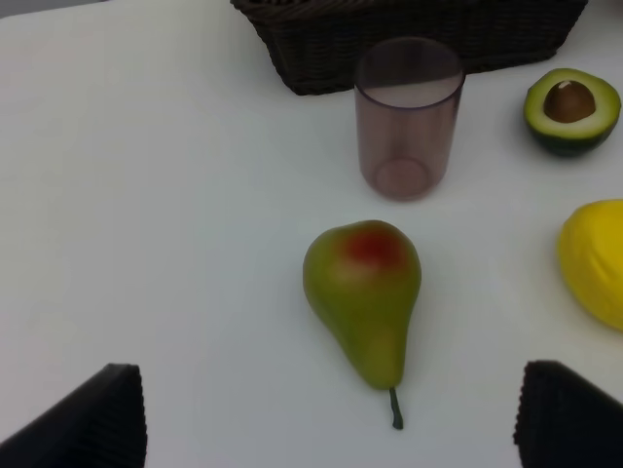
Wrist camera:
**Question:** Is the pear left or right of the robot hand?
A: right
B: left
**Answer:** A

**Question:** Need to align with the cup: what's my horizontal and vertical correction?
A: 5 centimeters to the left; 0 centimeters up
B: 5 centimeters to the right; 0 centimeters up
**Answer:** B

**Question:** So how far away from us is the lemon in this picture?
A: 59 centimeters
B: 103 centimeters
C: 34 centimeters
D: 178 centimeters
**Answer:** C

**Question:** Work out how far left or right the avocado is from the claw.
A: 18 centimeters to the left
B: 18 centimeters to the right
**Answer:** B

